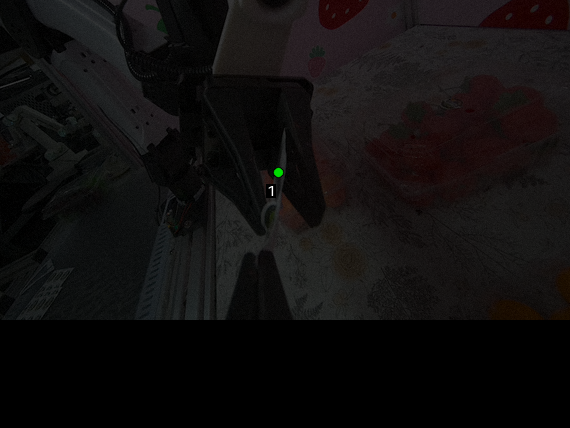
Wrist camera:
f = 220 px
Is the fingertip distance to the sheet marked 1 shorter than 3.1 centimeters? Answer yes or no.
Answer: no
